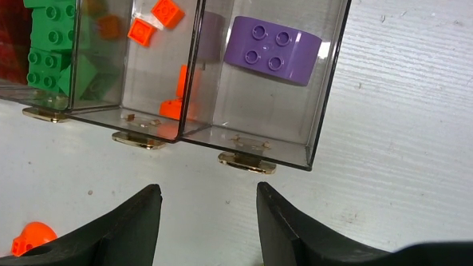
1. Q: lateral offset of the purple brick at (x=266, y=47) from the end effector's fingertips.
0.037 metres to the right
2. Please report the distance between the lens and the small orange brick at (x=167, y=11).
around 0.225 metres
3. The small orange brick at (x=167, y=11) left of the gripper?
yes
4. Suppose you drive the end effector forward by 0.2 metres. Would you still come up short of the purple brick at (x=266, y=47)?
no
